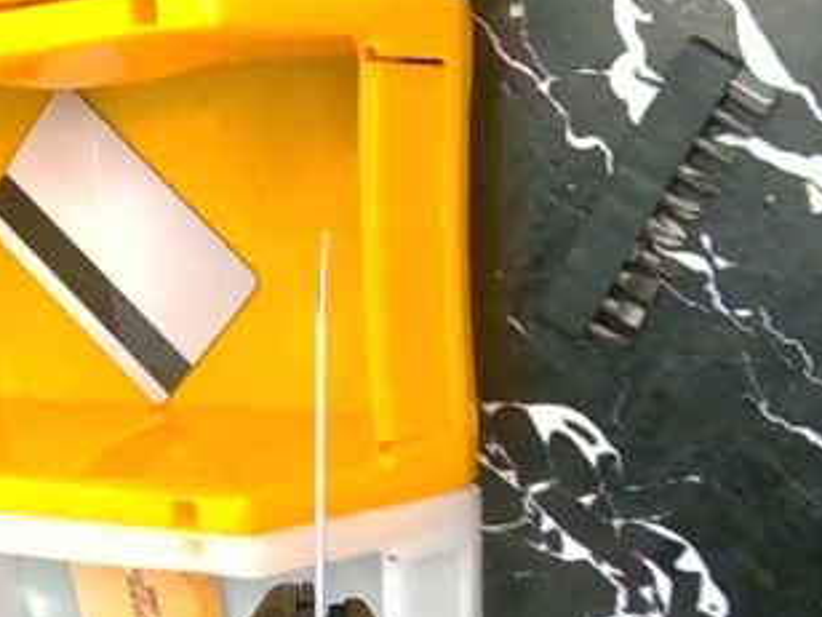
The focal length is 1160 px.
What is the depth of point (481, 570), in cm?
30.7
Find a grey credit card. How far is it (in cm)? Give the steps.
Pixel: (86, 215)
Endpoints: (18, 147), (210, 344)
Size in pixels = sqrt((210 - 18)**2 + (344 - 147)**2) = 275 px
True size ~ 8.6 cm
Depth = focal length * true size / size in pixels = 1160 * 8.6 / 275 = 36.3 cm
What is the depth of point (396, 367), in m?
0.281
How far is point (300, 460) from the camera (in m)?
0.291
